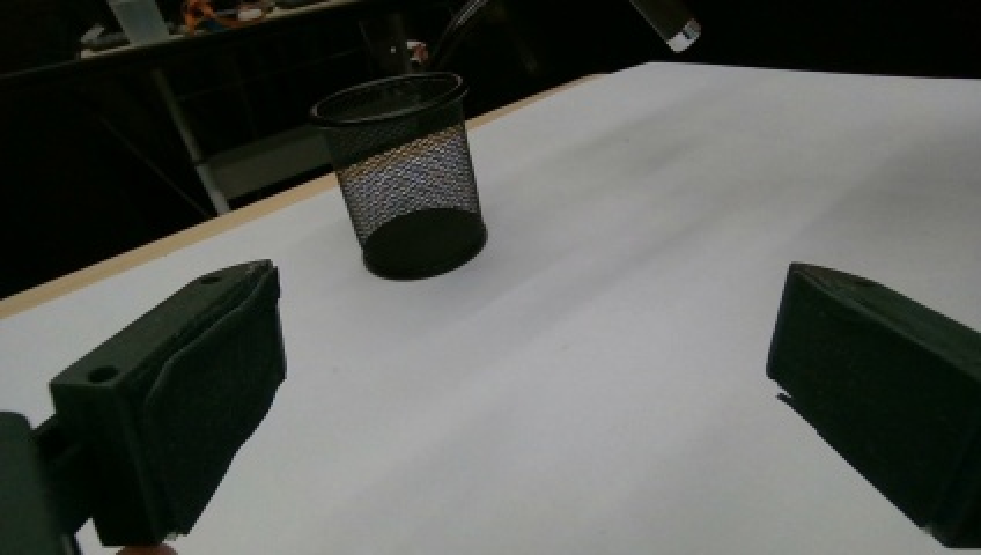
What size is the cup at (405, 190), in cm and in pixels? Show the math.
Physical size: about 12.2 cm
Endpoints: (383, 79), (422, 276)
Size in pixels = sqrt((422 - 383)^2 + (276 - 79)^2) = 201 px
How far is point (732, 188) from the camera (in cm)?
34.2
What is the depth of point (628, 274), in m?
0.277
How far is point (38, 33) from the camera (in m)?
1.347
